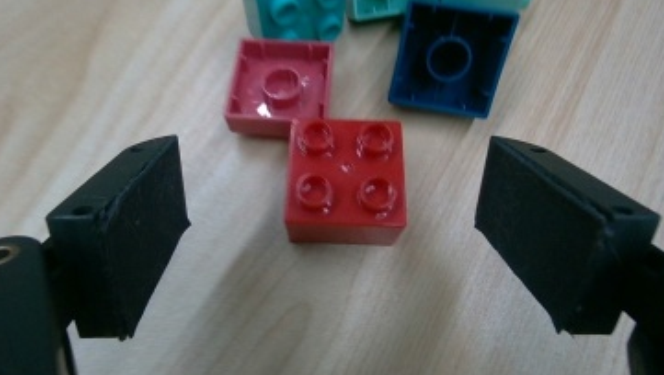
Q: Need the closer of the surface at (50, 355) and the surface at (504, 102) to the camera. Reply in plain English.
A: Of the surface at (50, 355) and the surface at (504, 102), the lower depth value goes to the surface at (50, 355).
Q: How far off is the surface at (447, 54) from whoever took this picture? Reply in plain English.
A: In camera coordinates, the surface at (447, 54) has a depth of 12.5 cm.
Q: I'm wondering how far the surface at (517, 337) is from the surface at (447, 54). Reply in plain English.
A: The vector from the surface at (447, 54) to the surface at (517, 337) has a length of 8.5 cm.
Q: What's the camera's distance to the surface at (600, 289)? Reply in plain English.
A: The picture puts the surface at (600, 289) at a depth of 7.6 cm.
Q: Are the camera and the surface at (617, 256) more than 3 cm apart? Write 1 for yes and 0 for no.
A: 1
